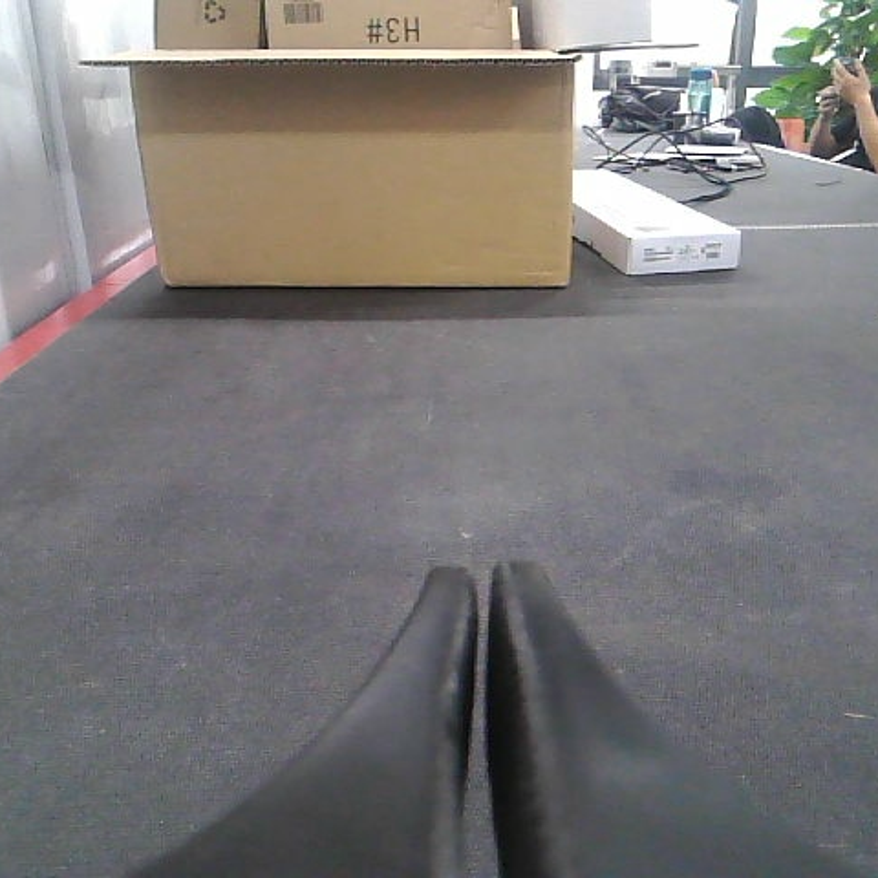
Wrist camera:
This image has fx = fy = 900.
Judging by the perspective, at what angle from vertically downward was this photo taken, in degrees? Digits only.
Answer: 66
